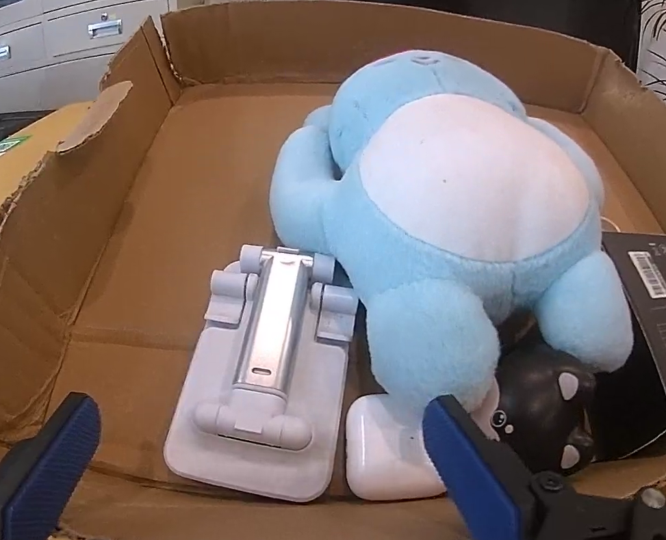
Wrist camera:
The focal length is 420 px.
**Find the depth of point (341, 396). (in inches) Roughly is fine.**
about 6 inches

**Do you think point (150, 38) or point (245, 51) is closer to the camera?**
point (150, 38)

**Point to any box. Not visible? Then just say "skip".**
(3, 308)

